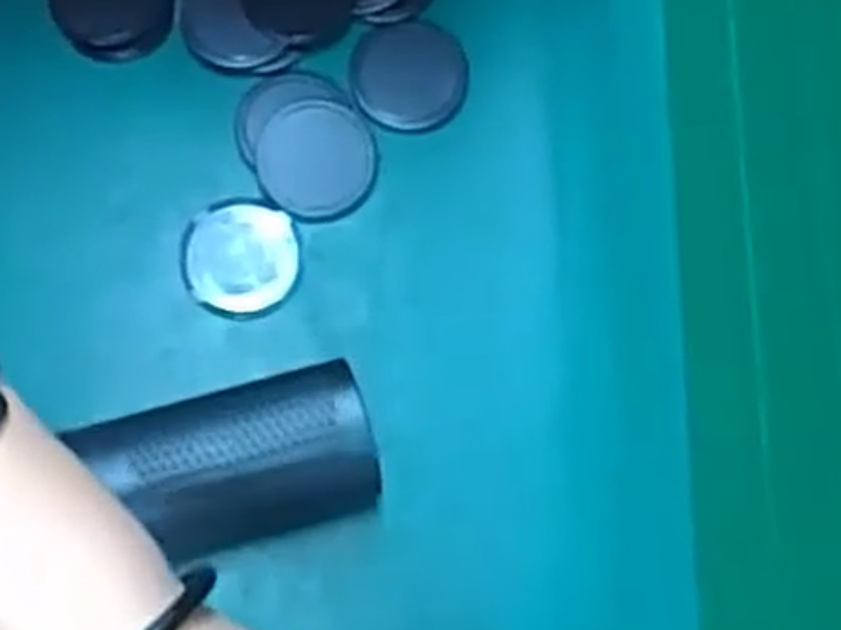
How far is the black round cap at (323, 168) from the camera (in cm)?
56.8
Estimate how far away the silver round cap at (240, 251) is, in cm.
55.5
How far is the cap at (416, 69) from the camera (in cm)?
58.1
